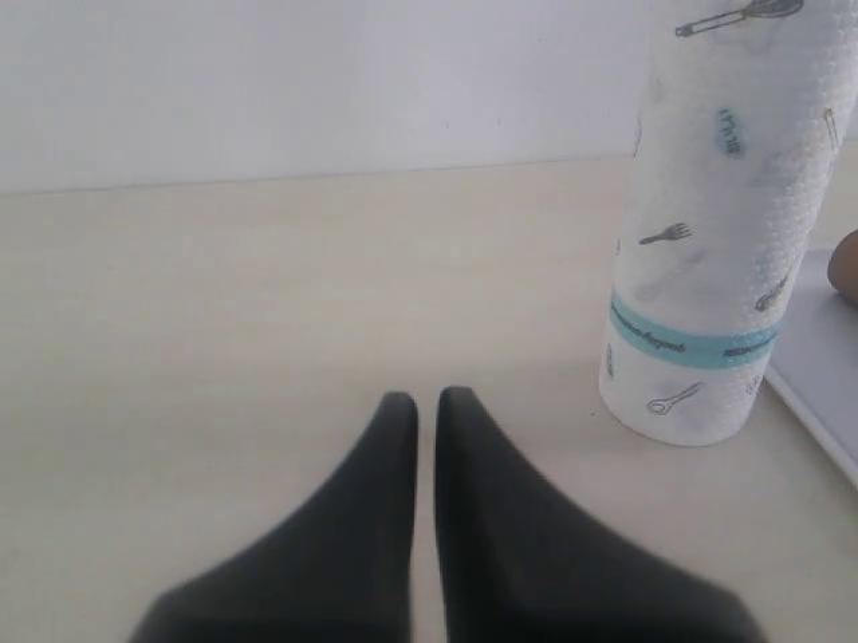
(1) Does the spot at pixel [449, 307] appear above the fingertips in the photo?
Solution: yes
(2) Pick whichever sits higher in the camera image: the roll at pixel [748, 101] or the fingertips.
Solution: the roll at pixel [748, 101]
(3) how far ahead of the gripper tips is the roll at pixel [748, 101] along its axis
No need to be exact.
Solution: ~0.16 m
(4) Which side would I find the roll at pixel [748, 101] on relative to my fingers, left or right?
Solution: right
